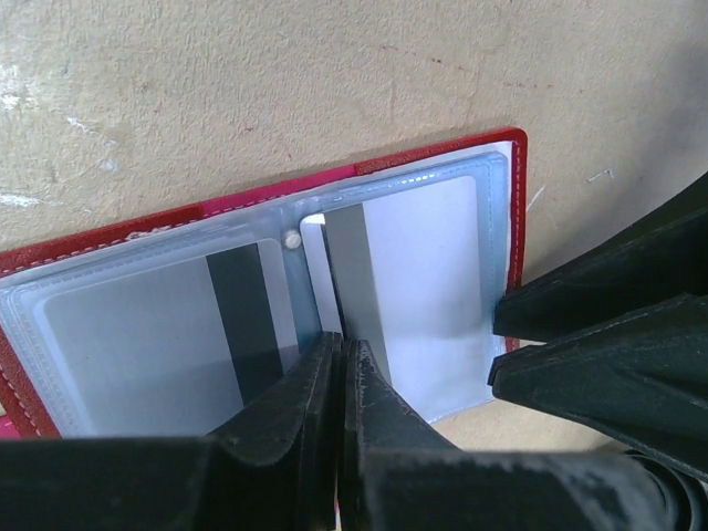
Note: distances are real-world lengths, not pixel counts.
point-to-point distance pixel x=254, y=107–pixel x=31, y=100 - 5 cm
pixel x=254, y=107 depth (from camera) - 12 cm
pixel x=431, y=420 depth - 18 cm
